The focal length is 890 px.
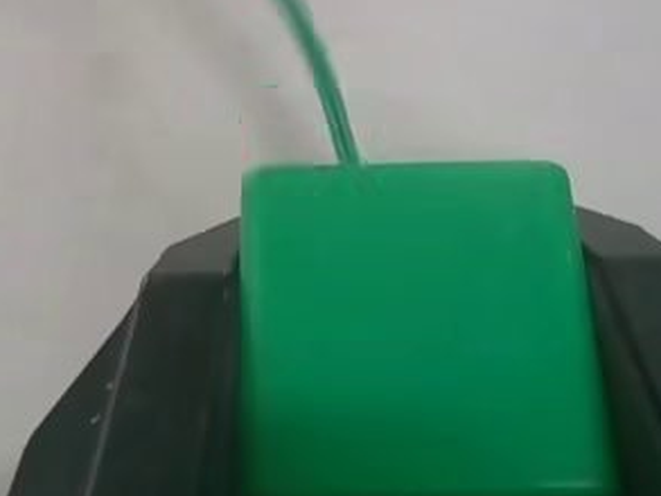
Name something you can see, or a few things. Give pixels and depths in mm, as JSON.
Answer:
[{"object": "green block", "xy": [413, 366], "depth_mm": 71}]

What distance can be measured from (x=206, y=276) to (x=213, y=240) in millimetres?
10

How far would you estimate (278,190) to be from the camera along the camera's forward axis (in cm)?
8.0

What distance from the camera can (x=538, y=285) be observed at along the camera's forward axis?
0.241ft

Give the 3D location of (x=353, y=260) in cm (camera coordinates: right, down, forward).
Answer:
(0.2, 0.1, 7.5)

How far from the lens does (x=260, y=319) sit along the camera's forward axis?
0.240 ft

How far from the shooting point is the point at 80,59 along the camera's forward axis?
4.30 inches

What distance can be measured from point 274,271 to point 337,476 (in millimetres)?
17

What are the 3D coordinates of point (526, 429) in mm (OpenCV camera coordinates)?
(15, 14, 70)

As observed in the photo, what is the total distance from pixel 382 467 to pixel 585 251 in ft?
0.085

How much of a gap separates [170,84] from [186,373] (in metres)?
0.052

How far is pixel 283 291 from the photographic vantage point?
74mm

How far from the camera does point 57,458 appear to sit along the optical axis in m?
0.064

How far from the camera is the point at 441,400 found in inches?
2.77

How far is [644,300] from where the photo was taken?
0.235 ft
